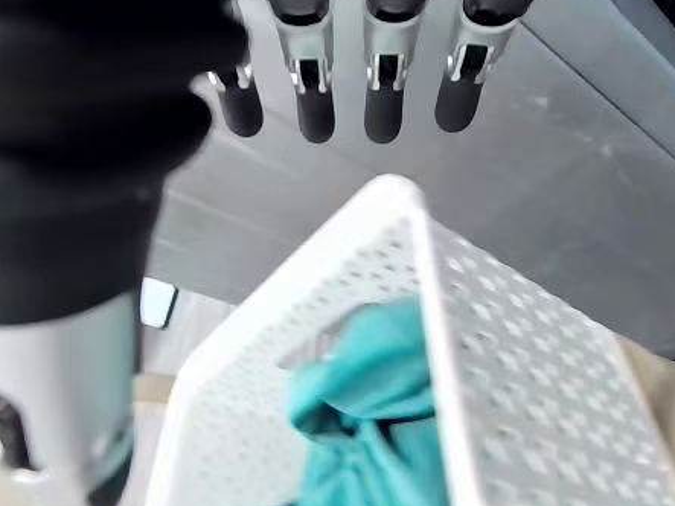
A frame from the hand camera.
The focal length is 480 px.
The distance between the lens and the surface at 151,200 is 6.6 cm.
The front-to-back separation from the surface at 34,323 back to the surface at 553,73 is 15.6 cm.
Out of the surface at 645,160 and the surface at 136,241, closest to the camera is the surface at 136,241.
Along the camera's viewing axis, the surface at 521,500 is 10.9 cm out.
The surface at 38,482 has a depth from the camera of 8.9 cm.
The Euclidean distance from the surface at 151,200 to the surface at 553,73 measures 21.7 cm.
